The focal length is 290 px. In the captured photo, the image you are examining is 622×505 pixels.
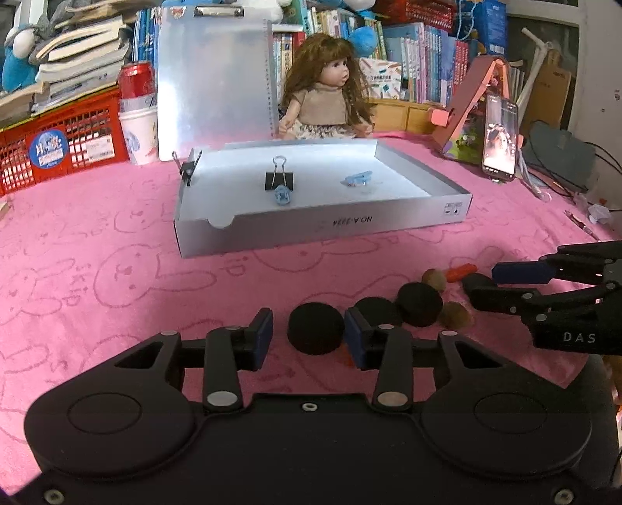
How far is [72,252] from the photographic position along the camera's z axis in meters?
0.22

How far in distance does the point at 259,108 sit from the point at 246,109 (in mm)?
24

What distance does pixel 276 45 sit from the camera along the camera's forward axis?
19.20 inches

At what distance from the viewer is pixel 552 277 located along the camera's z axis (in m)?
0.17

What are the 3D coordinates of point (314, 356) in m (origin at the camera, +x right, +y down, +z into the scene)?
(0.003, 0.064, 0.158)

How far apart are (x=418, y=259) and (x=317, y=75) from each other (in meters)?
0.39

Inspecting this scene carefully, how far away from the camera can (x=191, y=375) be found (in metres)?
0.14

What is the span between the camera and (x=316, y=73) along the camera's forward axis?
1.496ft

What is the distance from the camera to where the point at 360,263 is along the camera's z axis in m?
0.23

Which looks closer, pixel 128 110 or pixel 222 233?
pixel 222 233

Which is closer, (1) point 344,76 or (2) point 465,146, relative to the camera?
(1) point 344,76

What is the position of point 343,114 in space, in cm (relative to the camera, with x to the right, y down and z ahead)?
(6.7, -25.1, 51.7)

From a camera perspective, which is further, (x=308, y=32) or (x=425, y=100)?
(x=425, y=100)

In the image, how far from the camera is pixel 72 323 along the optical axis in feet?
0.49

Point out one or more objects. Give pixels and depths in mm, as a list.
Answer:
- flat round black puck (316,328): 163 mm
- pink bunny-print cloth (117,241): 237 mm

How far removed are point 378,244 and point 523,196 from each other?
369 mm

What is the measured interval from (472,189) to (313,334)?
0.38 metres

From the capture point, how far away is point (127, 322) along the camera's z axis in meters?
0.16
